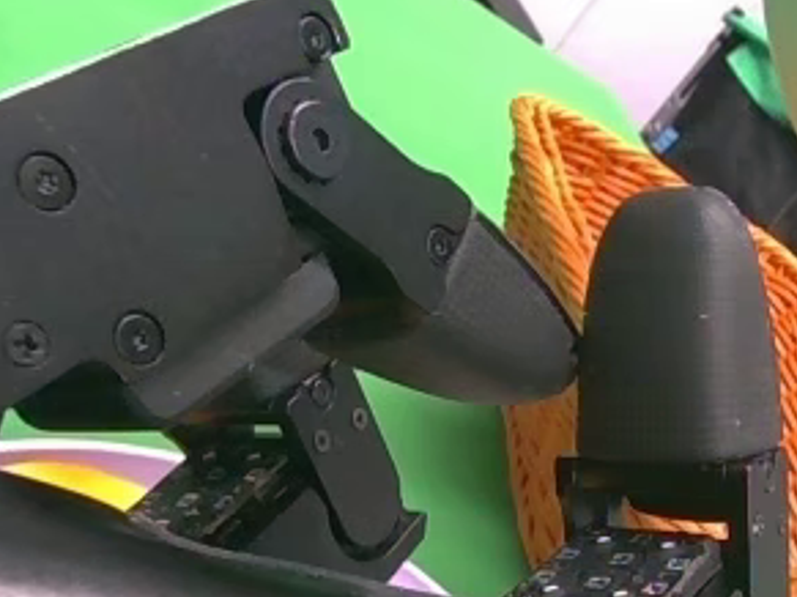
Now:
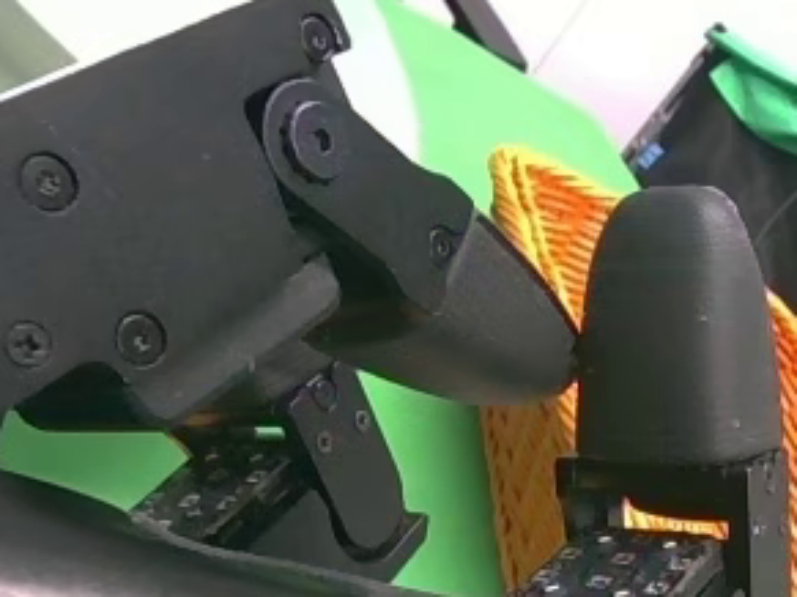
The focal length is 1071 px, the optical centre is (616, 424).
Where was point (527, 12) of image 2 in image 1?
[541, 1]
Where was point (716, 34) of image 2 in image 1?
[734, 17]
